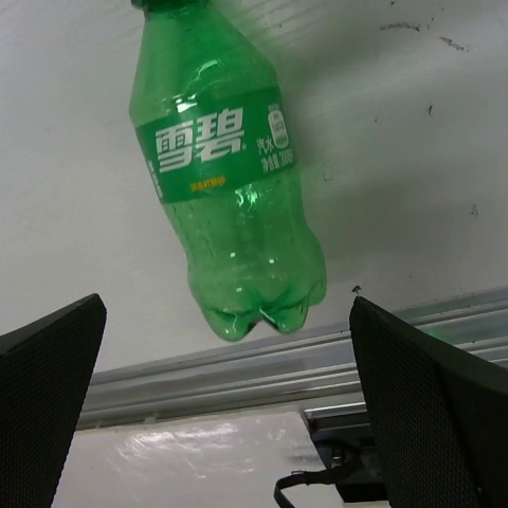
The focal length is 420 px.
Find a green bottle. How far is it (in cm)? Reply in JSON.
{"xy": [206, 108], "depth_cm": 14.4}
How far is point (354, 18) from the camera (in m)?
0.17
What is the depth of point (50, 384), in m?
0.11
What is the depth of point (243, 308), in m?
0.17
